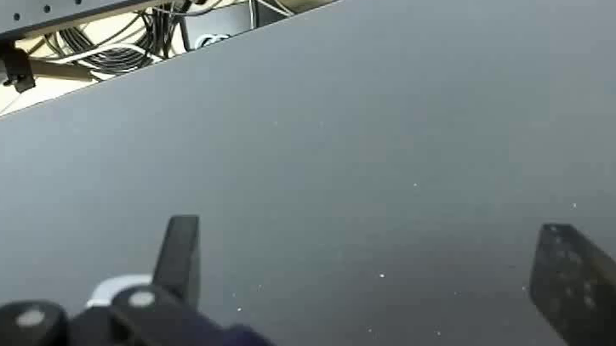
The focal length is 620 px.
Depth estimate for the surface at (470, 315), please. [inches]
19.1
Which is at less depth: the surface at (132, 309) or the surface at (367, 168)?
surface at (132, 309)
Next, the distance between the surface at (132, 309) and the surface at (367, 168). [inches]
15.1
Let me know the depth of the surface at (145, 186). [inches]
20.5
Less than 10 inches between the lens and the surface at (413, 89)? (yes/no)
No
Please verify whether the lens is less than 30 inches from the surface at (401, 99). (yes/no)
Yes
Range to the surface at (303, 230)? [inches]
19.7
